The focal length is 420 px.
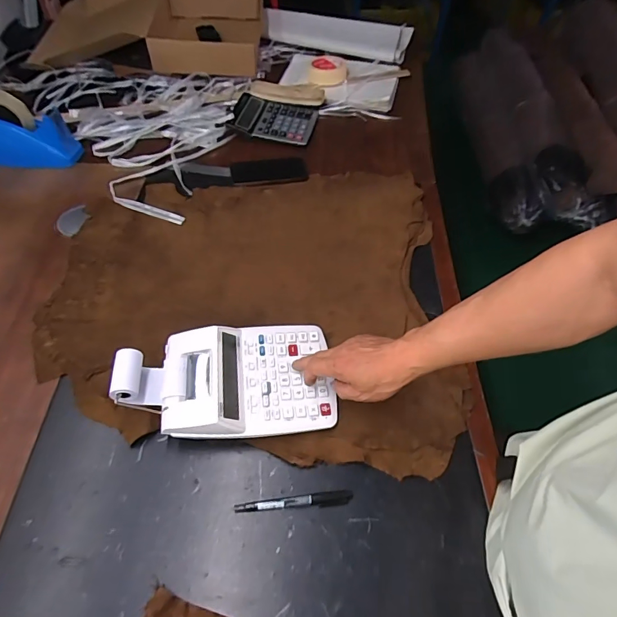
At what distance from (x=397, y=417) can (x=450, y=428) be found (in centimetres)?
7.1

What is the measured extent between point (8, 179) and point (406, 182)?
2.896 ft

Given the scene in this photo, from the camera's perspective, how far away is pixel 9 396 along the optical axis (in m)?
0.59

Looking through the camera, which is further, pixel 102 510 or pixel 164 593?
pixel 102 510

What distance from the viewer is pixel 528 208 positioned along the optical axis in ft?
5.94

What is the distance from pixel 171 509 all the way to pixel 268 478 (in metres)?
0.12

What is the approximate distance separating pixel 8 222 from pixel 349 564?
874 mm

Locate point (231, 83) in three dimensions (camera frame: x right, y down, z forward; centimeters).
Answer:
(-20.7, -60.7, 114.1)

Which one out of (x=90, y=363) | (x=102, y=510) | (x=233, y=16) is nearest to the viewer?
(x=102, y=510)

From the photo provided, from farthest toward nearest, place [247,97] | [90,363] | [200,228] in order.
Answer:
[247,97] > [200,228] > [90,363]

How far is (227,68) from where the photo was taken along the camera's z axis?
116.8cm

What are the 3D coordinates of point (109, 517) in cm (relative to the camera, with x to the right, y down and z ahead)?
(-23.4, 24.5, 49.8)

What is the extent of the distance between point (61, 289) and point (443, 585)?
0.70m

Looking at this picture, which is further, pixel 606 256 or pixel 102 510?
pixel 102 510

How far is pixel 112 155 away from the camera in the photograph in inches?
37.99

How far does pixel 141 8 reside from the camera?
4.315ft

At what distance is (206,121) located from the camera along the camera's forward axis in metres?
0.97

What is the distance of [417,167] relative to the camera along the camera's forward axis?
37.30 inches

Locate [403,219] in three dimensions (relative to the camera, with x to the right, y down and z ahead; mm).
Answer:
(182, -172, 815)

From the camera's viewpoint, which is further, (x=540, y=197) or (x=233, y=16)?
(x=540, y=197)

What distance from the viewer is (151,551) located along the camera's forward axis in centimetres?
48.1

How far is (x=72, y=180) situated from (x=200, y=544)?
0.79m

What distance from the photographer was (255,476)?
0.53 metres
